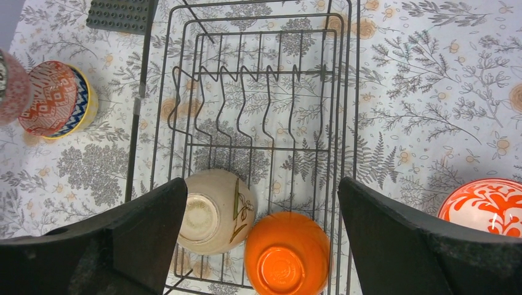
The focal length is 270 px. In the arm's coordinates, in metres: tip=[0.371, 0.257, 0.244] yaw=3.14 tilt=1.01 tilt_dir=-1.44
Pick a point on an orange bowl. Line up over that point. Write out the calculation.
Orange bowl: at (287, 248)
Where the gripper would land: (298, 182)
Offset right in the picture ≈ -0.008 m
Offset up in the picture ≈ -0.073 m
Picture right, in the arm's axes = (cos(yaw), sin(yaw)) = (cos(3.14), sin(3.14)) = (-1.000, 0.002)
Picture up, in the arm's axes = (-sin(yaw), cos(yaw)) = (-0.002, -1.000)
Move = offset right × picture right + offset up × picture up = -0.008 × (-1.000, 0.002) + (-0.073) × (-0.002, -1.000) = (0.008, 0.073) m
Goal = tip + move = (0.371, 0.257) + (0.008, 0.073) = (0.379, 0.330) m
Distance to move = √(0.008² + 0.073²) = 0.073 m
Lined up to begin with (within 0.02 m)? 0.073 ≥ 0.02, so no
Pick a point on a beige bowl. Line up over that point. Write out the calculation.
Beige bowl: at (220, 211)
Where the gripper would land: (298, 182)
Offset right in the picture ≈ -0.085 m
Offset up in the picture ≈ -0.033 m
Picture right, in the arm's axes = (cos(yaw), sin(yaw)) = (cos(3.14), sin(3.14)) = (-1.000, 0.002)
Picture up, in the arm's axes = (-sin(yaw), cos(yaw)) = (-0.002, -1.000)
Move = offset right × picture right + offset up × picture up = -0.085 × (-1.000, 0.002) + (-0.033) × (-0.002, -1.000) = (0.085, 0.033) m
Goal = tip + move = (0.371, 0.257) + (0.085, 0.033) = (0.456, 0.290) m
Distance to move = √(0.085² + 0.033²) = 0.091 m
Lined up to begin with (within 0.02 m)? 0.091 ≥ 0.02, so no
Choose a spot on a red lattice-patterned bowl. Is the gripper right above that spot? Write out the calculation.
Red lattice-patterned bowl: at (42, 119)
Where the gripper would land: (298, 182)
Offset right in the picture ≈ -0.363 m
Offset up in the picture ≈ 0.095 m
Picture right, in the arm's axes = (cos(yaw), sin(yaw)) = (cos(3.14), sin(3.14)) = (-1.000, 0.002)
Picture up, in the arm's axes = (-sin(yaw), cos(yaw)) = (-0.002, -1.000)
Move = offset right × picture right + offset up × picture up = -0.363 × (-1.000, 0.002) + 0.095 × (-0.002, -1.000) = (0.363, -0.096) m
Goal = tip + move = (0.371, 0.257) + (0.363, -0.096) = (0.734, 0.161) m
Distance to move = √(0.363² + (-0.096)²) = 0.375 m
Lined up (within 0.02 m)? 0.375 ≥ 0.02, so no
